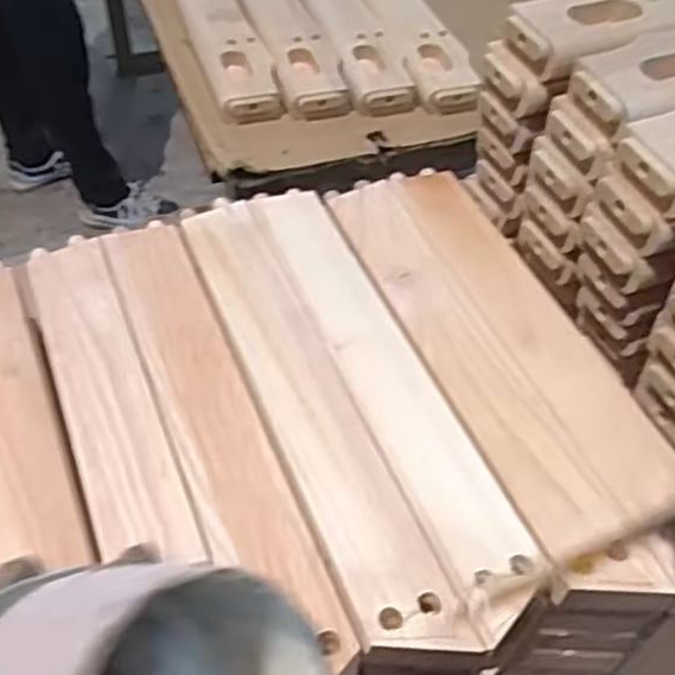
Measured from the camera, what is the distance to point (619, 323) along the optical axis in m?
0.553

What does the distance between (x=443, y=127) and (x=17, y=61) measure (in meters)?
1.109

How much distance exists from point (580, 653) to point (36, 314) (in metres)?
0.332

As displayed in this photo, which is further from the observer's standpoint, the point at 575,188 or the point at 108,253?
the point at 575,188

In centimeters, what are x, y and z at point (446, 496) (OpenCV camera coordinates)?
(5.0, 7.3, 37.8)

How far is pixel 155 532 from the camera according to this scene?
14.27 inches

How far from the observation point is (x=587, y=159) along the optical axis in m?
0.542

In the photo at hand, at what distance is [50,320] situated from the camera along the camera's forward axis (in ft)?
1.432

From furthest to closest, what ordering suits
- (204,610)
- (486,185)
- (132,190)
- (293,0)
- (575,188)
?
1. (132,190)
2. (293,0)
3. (486,185)
4. (575,188)
5. (204,610)

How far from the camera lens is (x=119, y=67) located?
2.185m

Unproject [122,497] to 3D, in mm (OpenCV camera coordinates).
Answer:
(-97, 73, 373)

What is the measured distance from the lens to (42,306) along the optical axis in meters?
0.441

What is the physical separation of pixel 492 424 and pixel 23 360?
240 millimetres

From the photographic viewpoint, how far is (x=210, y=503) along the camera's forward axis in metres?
0.371

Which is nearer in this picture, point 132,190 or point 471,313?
point 471,313

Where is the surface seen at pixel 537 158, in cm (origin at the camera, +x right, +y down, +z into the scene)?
(14.2, -12.7, 57.8)

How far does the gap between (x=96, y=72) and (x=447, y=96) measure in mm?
1577

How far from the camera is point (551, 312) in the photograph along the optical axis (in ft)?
1.494

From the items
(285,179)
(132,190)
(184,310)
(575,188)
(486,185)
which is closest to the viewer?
(184,310)

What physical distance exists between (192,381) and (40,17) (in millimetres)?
1401

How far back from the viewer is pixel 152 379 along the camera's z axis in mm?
414

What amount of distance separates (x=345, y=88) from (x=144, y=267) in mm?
479

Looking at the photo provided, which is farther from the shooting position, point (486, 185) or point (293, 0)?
point (293, 0)
